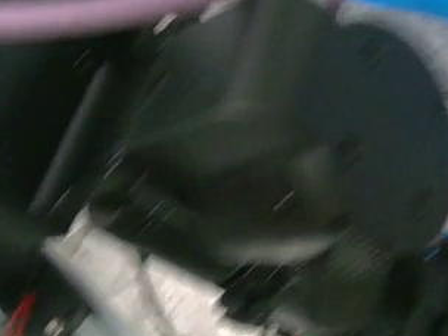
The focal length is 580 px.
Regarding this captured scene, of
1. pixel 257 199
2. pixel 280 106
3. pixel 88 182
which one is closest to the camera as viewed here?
pixel 280 106

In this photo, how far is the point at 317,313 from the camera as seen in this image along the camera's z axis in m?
0.20

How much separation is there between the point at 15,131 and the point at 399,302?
0.14m

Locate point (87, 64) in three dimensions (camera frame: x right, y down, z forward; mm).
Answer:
(-39, -30, 170)

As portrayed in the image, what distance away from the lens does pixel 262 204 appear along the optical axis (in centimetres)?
13.6

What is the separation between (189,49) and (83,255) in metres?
0.44

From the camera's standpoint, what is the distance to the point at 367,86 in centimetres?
12.8

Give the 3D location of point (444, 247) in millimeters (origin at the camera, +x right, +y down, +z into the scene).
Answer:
(90, 32, 227)

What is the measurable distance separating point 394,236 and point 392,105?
0.03m

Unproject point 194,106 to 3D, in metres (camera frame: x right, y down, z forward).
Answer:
(-0.006, -0.013, 0.127)

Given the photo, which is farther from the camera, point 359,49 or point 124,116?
point 124,116

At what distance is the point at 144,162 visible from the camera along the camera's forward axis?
0.15 m

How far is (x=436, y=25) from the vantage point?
18.65 inches

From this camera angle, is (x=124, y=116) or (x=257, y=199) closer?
(x=257, y=199)

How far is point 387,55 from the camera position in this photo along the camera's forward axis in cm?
13.4

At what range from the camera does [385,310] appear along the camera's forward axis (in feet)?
0.70

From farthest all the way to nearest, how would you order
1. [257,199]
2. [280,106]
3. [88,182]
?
1. [88,182]
2. [257,199]
3. [280,106]

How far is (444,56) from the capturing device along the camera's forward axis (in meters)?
0.46

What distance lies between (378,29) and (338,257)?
0.06 meters

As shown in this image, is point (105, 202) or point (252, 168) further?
point (105, 202)

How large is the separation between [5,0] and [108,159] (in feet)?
0.16

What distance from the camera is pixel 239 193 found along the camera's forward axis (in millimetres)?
139

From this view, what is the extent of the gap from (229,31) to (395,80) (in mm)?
41
